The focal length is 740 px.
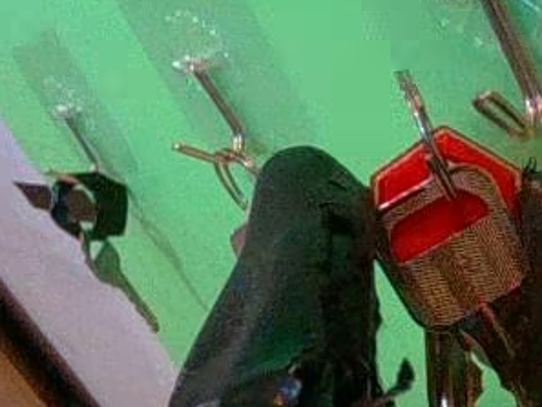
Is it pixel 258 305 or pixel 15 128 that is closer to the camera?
pixel 258 305

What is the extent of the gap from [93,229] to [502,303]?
22.6 cm

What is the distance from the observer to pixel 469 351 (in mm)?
107

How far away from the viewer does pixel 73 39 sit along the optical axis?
26.1 centimetres

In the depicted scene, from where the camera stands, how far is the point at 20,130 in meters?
0.364

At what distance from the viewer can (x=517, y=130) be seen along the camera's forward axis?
0.431 feet

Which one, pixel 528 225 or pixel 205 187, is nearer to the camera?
pixel 528 225

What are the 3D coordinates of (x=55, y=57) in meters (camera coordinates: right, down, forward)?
(-0.077, -0.054, 0.281)

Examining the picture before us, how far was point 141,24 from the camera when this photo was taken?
0.220 meters

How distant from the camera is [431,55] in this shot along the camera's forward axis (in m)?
0.141

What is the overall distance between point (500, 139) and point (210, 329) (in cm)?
8.6

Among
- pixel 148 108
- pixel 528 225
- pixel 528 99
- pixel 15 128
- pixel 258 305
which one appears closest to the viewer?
pixel 258 305

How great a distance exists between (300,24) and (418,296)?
84mm

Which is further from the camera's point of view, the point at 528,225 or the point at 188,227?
the point at 188,227

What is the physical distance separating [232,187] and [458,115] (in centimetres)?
9.6

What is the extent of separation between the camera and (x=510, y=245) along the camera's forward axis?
3.99 inches

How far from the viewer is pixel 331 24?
0.158 metres

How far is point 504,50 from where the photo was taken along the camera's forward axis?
0.125m

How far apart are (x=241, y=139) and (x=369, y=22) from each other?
0.074 metres

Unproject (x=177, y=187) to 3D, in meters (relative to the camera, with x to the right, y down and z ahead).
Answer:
(-0.032, -0.006, 0.272)

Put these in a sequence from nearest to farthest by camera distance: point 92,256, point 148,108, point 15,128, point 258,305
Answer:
point 258,305, point 148,108, point 92,256, point 15,128

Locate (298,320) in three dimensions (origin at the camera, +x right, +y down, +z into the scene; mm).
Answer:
(3, 11, 72)

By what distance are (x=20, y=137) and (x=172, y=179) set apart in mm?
131
